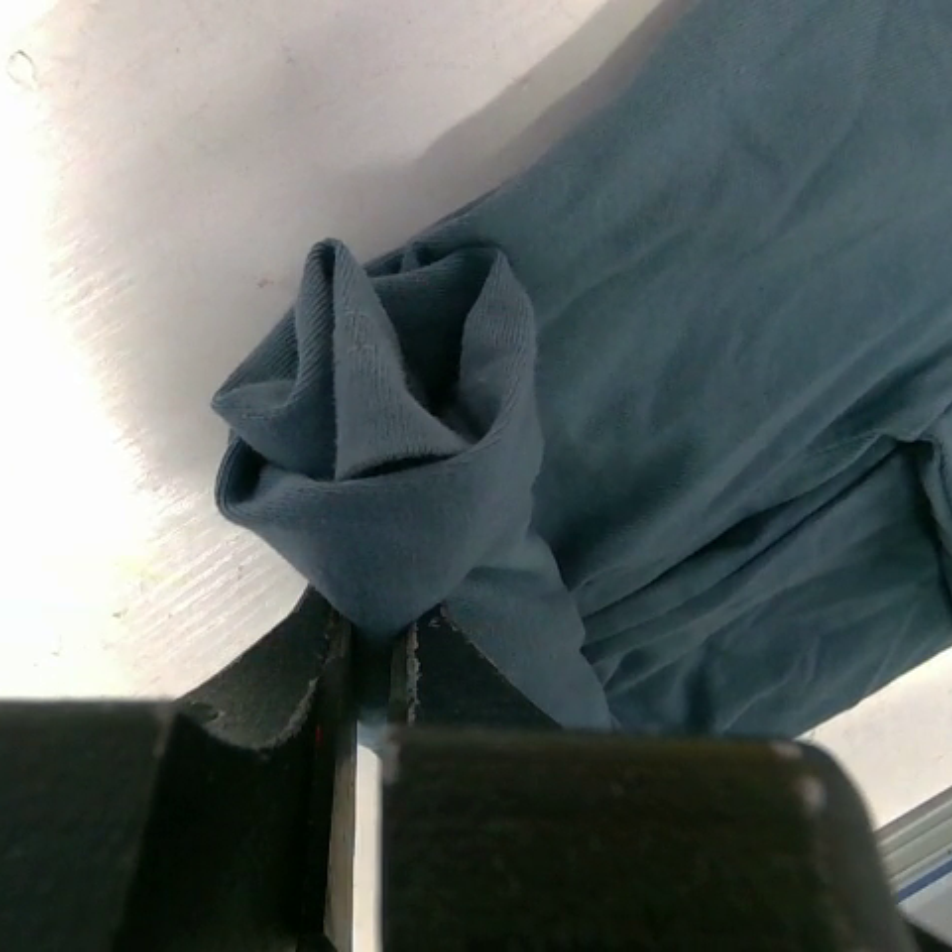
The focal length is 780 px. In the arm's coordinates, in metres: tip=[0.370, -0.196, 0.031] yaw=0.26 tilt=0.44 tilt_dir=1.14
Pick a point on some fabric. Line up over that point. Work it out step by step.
Fabric: at (693, 411)
Spot straight below the gripper: (369, 527)
Error right in the image ≈ 0.070 m
Error up in the image ≈ 0.021 m
Image right, in the arm's axes = (cos(yaw), sin(yaw)) = (cos(0.26), sin(0.26)) = (0.966, 0.257)
Image up, in the arm's axes = (-sin(yaw), cos(yaw)) = (-0.257, 0.966)
Move = error right × image right + error up × image up = 0.070 × (0.966, 0.257) + 0.021 × (-0.257, 0.966) = (0.062, 0.038) m
New position = tip + move = (0.370, -0.196) + (0.062, 0.038) = (0.432, -0.158) m
Distance to move = √(0.062² + 0.038²) = 0.073 m
Lined up to begin with (within 0.02 m)? 0.073 ≥ 0.02, so no
